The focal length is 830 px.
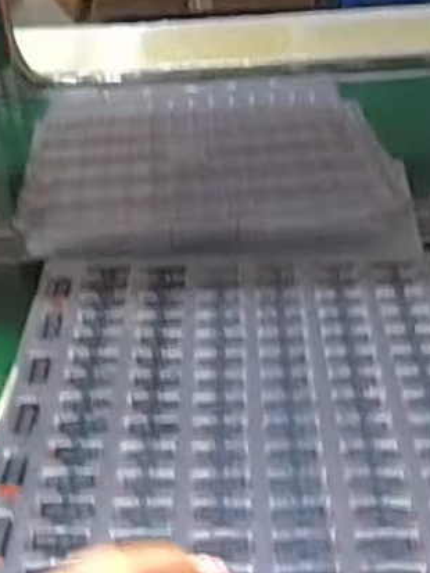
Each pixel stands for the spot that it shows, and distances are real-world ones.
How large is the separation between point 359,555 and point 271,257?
0.362 m

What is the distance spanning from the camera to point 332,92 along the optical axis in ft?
3.797

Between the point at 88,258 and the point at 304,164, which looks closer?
the point at 88,258

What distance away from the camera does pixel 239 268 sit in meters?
0.828

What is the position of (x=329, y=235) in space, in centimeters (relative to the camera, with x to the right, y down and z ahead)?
(11.9, -5.3, 86.9)

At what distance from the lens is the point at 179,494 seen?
599mm

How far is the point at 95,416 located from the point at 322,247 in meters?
0.317

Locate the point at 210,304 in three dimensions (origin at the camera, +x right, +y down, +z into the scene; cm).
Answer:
(-0.5, 1.8, 79.3)

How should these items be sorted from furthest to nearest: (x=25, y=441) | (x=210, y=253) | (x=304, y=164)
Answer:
(x=304, y=164) → (x=210, y=253) → (x=25, y=441)

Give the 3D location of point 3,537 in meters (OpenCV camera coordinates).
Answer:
(-0.149, 0.177, 0.565)

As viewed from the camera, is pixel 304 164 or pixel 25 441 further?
pixel 304 164

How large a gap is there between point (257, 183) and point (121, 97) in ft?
1.069

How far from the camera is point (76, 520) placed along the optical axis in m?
0.575

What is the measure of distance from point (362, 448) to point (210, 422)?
12.1cm

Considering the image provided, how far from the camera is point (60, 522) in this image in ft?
1.885

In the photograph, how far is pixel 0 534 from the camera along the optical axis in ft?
1.859

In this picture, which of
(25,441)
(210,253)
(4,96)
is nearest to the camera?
(25,441)

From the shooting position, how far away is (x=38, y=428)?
0.653 m

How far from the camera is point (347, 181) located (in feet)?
3.149

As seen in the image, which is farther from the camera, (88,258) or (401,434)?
(88,258)

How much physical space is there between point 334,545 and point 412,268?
35.3 centimetres

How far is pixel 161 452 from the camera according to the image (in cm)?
63.3

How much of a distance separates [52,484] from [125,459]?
0.059m
